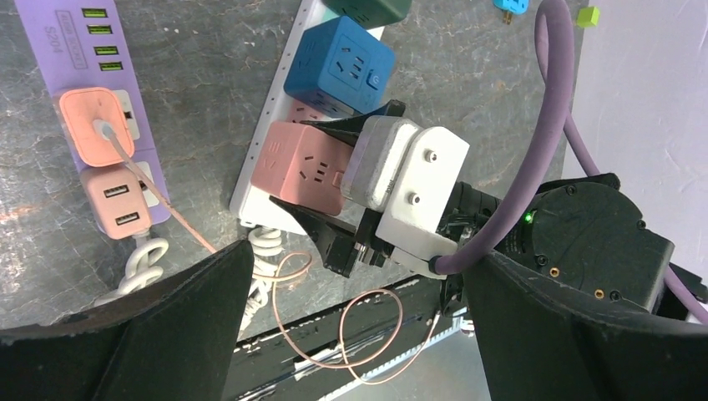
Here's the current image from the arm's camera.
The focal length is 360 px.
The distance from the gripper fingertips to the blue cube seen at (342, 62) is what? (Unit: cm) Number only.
17.2
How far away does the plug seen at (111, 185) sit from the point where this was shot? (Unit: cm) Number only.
20.9
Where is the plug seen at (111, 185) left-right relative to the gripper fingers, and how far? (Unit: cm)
14.3 left
